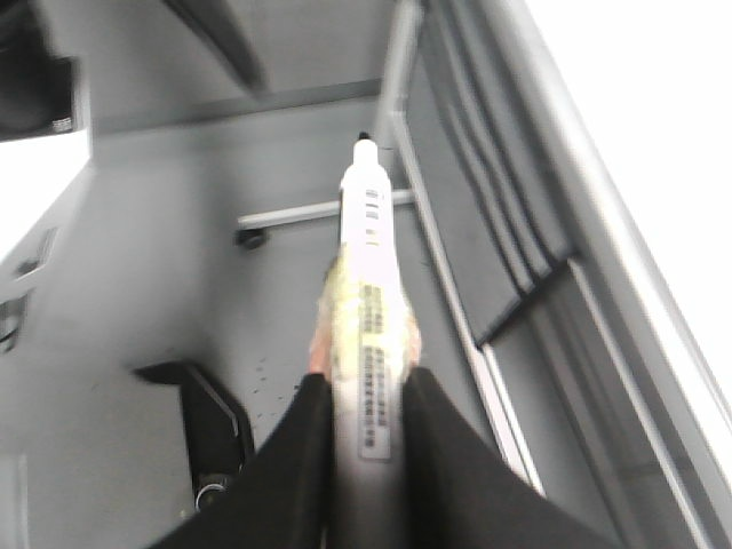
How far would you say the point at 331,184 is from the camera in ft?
4.275

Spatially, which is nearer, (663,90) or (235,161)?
(663,90)

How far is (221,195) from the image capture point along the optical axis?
4.180 feet

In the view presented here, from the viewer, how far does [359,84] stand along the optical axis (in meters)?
1.342

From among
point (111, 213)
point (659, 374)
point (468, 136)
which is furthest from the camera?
point (111, 213)

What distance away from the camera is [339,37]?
3.923ft

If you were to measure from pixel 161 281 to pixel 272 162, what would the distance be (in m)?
0.372

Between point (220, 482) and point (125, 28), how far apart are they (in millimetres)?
841

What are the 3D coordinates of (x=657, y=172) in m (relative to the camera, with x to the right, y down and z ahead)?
(0.172, -0.054, 0.339)

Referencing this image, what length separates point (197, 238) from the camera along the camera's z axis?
1.225 metres

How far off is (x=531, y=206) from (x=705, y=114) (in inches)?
7.67

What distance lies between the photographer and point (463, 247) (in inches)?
27.02

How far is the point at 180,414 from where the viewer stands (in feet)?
2.923

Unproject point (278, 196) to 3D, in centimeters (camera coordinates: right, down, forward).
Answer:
(-21.1, -15.2, 128.2)

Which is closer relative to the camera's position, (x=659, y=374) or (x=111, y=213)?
(x=659, y=374)

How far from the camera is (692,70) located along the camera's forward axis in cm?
32.7

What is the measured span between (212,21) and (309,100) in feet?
4.111

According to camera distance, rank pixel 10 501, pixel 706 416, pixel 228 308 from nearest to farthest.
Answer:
pixel 706 416, pixel 10 501, pixel 228 308

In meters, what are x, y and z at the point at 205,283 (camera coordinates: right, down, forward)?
(-0.348, 0.044, 1.182)

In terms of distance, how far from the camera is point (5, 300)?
518 mm

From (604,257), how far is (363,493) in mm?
333

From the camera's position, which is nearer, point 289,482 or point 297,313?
point 289,482

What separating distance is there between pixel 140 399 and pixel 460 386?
60.4 cm
